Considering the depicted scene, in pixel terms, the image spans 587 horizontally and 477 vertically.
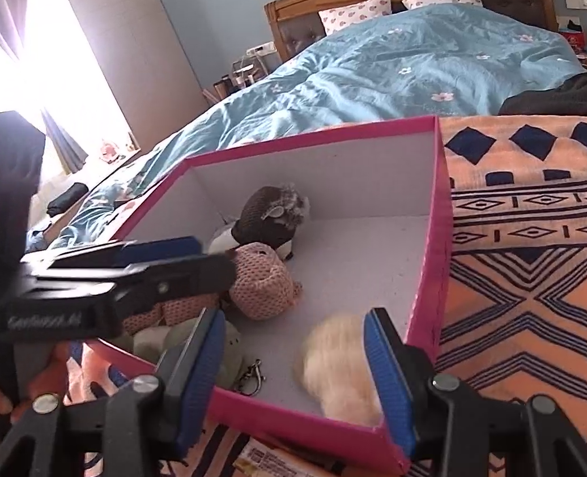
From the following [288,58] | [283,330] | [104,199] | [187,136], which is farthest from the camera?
[288,58]

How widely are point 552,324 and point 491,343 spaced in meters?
0.050

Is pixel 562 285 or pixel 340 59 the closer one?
pixel 562 285

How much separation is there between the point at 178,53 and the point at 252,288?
289.0cm

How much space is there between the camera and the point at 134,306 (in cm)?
12.8

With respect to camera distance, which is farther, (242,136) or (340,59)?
(340,59)

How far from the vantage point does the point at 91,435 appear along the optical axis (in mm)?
59

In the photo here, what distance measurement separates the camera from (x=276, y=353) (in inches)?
10.71

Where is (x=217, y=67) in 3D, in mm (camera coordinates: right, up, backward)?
(-619, 1387, -2543)

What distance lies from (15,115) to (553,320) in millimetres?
347

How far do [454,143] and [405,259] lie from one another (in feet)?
0.624

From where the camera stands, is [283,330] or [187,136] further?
[187,136]

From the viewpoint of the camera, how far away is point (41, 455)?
4.6 cm

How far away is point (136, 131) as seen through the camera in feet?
7.571

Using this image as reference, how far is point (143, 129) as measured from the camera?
2.347 m

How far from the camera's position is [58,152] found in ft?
6.748

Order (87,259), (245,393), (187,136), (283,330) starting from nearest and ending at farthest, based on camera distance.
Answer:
(87,259) → (245,393) → (283,330) → (187,136)

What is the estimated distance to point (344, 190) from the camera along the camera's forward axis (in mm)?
341

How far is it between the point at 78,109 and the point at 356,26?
198.8 cm

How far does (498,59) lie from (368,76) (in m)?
0.473

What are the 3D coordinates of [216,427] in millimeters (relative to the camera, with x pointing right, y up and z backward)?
(-59, -147, -238)

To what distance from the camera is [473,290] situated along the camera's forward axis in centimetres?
24.5

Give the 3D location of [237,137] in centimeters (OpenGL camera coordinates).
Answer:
(-18.6, 33.7, -112.2)
